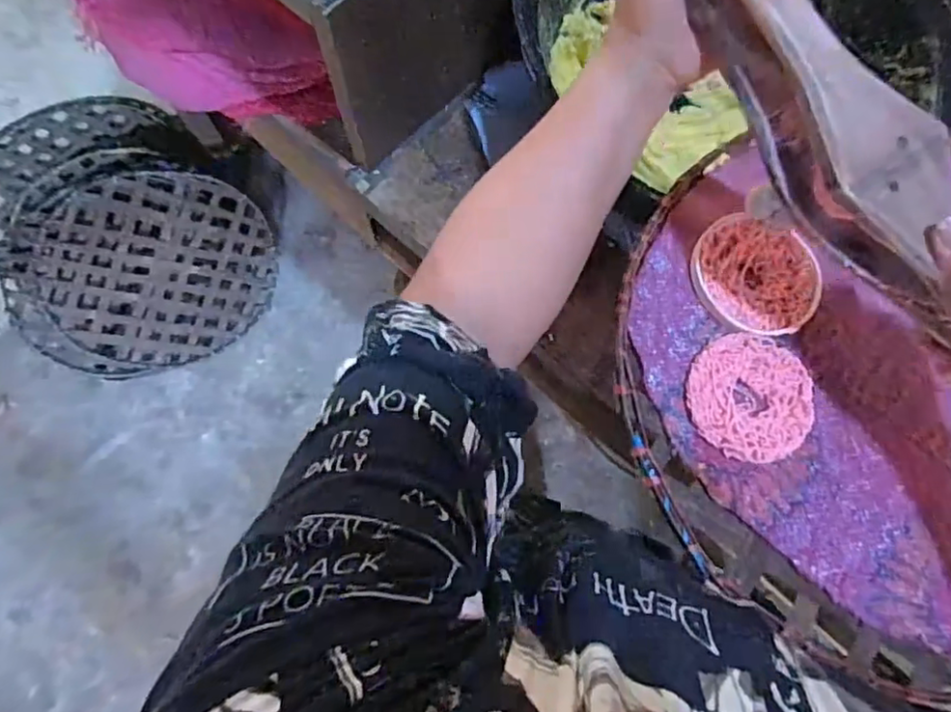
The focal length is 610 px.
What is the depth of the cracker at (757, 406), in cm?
38.2
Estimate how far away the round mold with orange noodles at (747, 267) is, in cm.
40.9
